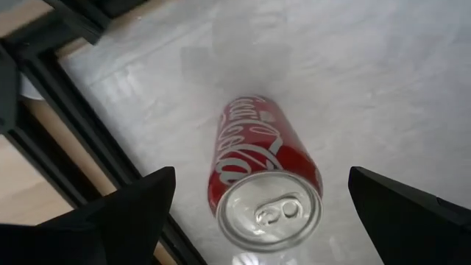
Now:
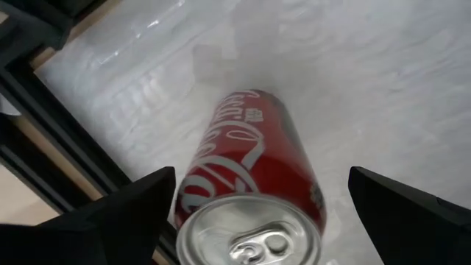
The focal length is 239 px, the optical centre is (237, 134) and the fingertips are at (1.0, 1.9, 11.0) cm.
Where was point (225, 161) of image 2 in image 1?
[256, 148]
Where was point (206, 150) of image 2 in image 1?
[235, 140]
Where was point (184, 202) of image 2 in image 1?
[223, 178]
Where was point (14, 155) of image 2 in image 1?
[26, 137]
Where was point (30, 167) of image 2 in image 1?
[42, 151]
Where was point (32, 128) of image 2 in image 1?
[51, 113]
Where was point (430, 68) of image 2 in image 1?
[396, 91]
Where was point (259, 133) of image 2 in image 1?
[276, 130]
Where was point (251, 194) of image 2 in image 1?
[278, 171]
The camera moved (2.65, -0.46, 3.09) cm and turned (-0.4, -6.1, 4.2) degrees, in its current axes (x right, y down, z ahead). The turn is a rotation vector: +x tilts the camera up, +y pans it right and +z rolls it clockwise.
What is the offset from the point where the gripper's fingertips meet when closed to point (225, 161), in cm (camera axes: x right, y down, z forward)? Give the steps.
In image 1: (256, 148)
Lens distortion: small
Corrected for the turn = (256, 148) rotated by (0.4, 6.1, -4.2) degrees = (283, 144)
Disparity in x = 283 − 225 = 58 px
Pixels from centre = 283 − 237 = 46 px
Depth = (focal length × move right − pixels from centre × move ahead) / disparity = (239 × 2.65 − 46 × 3.09) / 58 = (633.35 − 142.14) / 58 = 491.21 / 58 = 8.5 cm
Right of the camera = (x − centre x) × depth / focal length = (225 − 237) × 8.5 / 239 = -0.4 cm
Down from the camera = (y − centre y) × depth / focal length = (161 − 134) × 8.5 / 239 = 1.0 cm
From the fingertips = (right, down, depth) − fingertips = (-0.4, 1.0, 8.5) − (1.0, 1.9, 11.0) = (-1.4, -0.9, -2.5) cm
Between the fingers? maybe
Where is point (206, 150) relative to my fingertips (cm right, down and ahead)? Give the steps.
In image 1: (235, 140)
Lens distortion: small
Corrected for the turn = (235, 140) rotated by (0.4, 6.1, -4.2) degrees = (261, 138)
Disparity in x = 261 − 206 = 55 px
Pixels from centre = 261 − 237 = 24 px
Depth = (focal length × move right − pixels from centre × move ahead) / disparity = (239 × 2.65 − 24 × 3.09) / 55 = (633.35 − 74.16) / 55 = 559.19 / 55 = 10.2 cm
Right of the camera = (x − centre x) × depth / focal length = (206 − 237) × 10.2 / 239 = -1.3 cm
Down from the camera = (y − centre y) × depth / focal length = (150 − 134) × 10.2 / 239 = 0.7 cm
From the fingertips = (right, down, depth) − fingertips = (-1.3, 0.7, 10.2) − (1.0, 1.9, 11.0) = (-2.3, -1.2, -0.8) cm
Between the fingers? maybe
